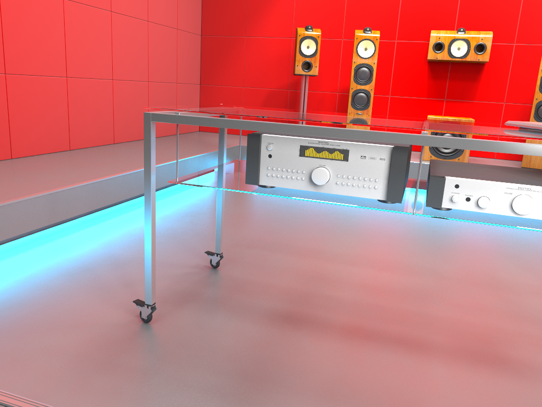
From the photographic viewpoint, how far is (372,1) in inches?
171

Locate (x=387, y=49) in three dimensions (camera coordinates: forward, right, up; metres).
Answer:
(4.38, 1.09, 1.44)

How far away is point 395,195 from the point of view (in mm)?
1204

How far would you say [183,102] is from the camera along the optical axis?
15.6 feet

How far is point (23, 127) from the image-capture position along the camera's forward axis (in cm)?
292

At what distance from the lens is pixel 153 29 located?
4098mm

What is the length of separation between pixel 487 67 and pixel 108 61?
321 cm

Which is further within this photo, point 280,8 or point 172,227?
point 280,8

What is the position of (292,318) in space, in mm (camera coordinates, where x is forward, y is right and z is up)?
(1613, 74, -396)

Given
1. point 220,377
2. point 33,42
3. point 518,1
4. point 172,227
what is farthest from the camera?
point 518,1

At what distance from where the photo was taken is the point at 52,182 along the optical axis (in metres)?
2.32

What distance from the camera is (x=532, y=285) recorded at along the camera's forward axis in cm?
203

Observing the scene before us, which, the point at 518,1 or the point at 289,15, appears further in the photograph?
the point at 289,15

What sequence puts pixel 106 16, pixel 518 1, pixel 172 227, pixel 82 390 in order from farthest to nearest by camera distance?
1. pixel 518 1
2. pixel 106 16
3. pixel 172 227
4. pixel 82 390

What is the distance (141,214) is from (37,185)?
644mm

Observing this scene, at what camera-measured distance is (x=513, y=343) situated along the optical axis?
60.5 inches

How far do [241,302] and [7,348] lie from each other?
2.45ft

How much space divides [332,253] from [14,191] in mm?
1490

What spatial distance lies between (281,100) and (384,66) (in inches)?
41.7

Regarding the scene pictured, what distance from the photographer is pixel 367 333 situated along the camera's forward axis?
60.8 inches

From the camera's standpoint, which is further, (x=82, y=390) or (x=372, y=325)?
(x=372, y=325)

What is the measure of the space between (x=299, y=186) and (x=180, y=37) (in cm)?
374

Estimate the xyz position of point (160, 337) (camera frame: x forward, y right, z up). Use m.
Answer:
(1.45, -0.34, -0.41)
